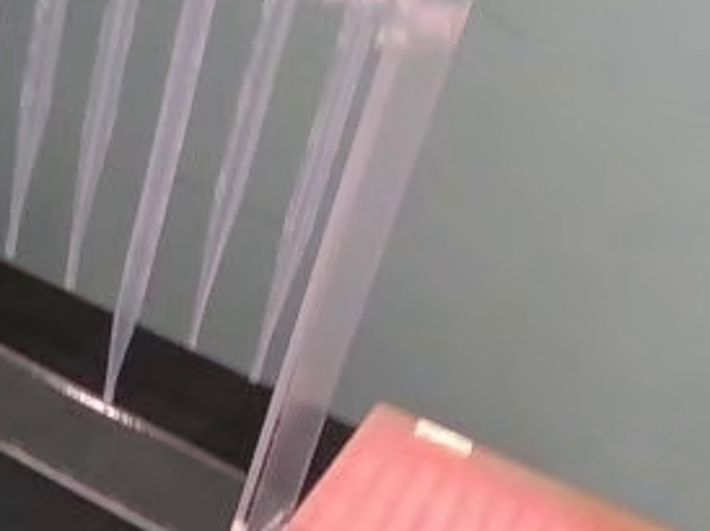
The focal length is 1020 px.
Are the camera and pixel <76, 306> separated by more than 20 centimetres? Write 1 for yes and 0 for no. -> 1
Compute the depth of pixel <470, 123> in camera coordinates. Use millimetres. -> 685 millimetres
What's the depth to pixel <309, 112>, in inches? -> 28.2 inches
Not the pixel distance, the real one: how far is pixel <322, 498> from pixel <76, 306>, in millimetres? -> 205 millimetres
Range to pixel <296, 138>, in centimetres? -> 72.2 centimetres
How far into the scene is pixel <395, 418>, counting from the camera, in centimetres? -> 32.8 centimetres
